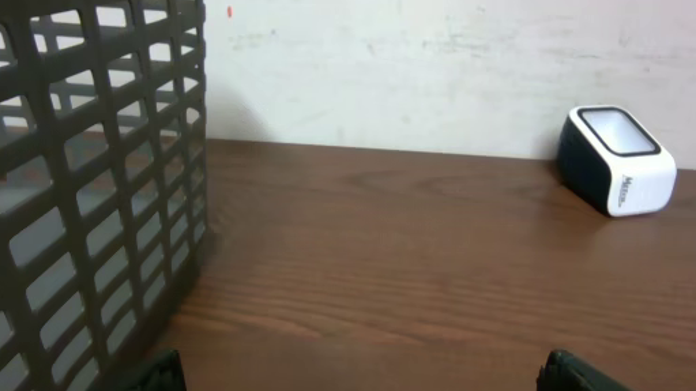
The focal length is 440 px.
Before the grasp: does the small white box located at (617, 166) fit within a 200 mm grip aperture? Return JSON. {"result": true}
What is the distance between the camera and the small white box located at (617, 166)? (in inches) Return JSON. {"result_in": 18.0}
